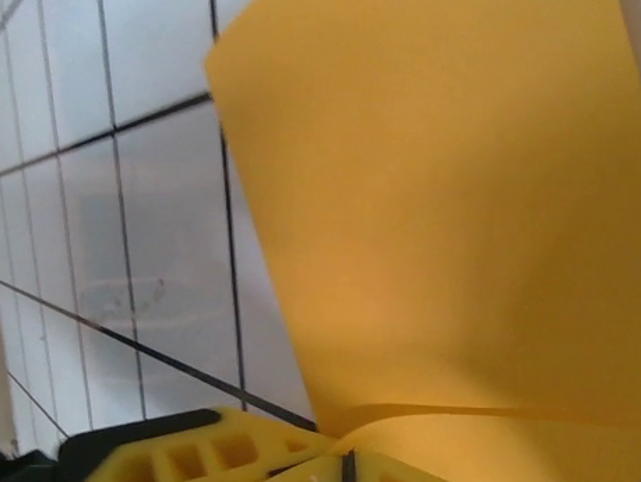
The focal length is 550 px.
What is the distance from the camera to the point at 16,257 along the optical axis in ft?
1.56

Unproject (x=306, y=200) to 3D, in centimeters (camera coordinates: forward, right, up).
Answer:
(14.7, -0.4, 1.0)

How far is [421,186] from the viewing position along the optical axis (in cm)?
11.5

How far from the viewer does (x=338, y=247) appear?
139 mm

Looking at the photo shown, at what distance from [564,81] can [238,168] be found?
0.10 m

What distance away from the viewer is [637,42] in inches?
3.22

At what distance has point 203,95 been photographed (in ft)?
0.62

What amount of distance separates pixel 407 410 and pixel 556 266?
0.05 m

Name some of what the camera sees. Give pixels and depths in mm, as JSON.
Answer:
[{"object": "paper", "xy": [450, 193], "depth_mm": 109}]

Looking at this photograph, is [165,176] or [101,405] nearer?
[165,176]

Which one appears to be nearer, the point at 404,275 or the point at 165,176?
the point at 404,275

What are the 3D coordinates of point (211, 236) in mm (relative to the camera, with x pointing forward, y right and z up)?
(193, -38, 1)

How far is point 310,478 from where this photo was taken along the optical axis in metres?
0.08

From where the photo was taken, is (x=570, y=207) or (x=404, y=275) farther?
(x=404, y=275)

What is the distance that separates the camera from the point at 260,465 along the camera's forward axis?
0.13 metres

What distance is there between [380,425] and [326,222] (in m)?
0.05

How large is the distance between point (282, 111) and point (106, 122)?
14.6cm

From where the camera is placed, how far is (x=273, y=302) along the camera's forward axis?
16.6 cm
